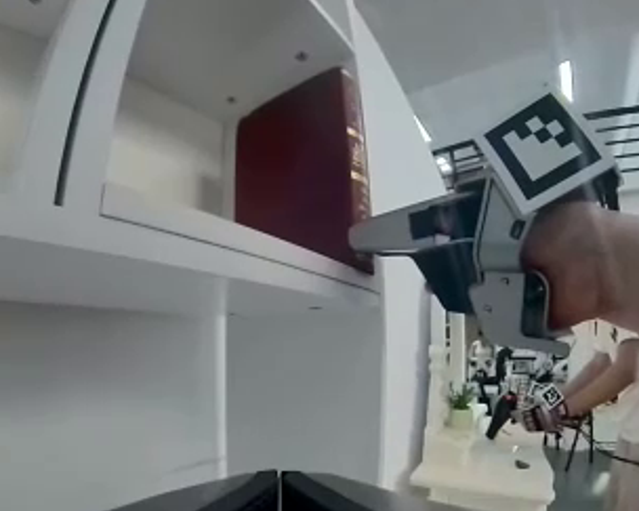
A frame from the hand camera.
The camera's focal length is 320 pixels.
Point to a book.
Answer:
x=301, y=167
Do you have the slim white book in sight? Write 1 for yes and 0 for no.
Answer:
0
